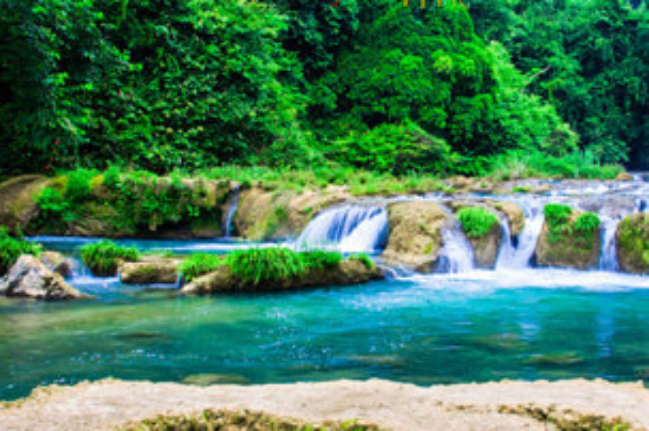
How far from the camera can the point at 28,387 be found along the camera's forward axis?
6136 millimetres

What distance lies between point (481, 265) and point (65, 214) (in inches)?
394

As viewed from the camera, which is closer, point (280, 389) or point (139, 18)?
point (280, 389)

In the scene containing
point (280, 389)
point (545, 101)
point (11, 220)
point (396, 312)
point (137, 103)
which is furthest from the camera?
point (545, 101)

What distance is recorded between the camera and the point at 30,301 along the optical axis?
10.1 meters

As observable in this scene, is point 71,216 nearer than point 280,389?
No

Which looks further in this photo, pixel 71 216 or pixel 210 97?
pixel 210 97

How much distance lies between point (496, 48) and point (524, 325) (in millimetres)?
25904

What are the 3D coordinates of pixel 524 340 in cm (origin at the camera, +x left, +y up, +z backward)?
(-239, -149, -793)

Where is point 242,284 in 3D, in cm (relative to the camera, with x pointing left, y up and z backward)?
(132, -114, -1130)

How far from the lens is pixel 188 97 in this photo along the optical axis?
857 inches

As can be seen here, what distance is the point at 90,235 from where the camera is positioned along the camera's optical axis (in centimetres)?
1721

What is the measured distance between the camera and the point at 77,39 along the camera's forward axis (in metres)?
18.3

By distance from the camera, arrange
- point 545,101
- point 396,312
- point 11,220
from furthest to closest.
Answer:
point 545,101 → point 11,220 → point 396,312

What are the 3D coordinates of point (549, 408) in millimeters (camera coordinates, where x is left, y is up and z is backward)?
(-1217, -1042, -3559)

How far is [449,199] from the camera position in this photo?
16.5 m

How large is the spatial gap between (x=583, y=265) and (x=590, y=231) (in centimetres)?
76

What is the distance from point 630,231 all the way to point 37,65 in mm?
13811

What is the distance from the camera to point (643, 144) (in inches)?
1560

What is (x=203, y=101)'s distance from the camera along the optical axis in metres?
21.8

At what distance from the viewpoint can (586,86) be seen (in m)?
37.0

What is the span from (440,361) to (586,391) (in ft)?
10.2

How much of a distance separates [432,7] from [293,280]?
65.7 feet
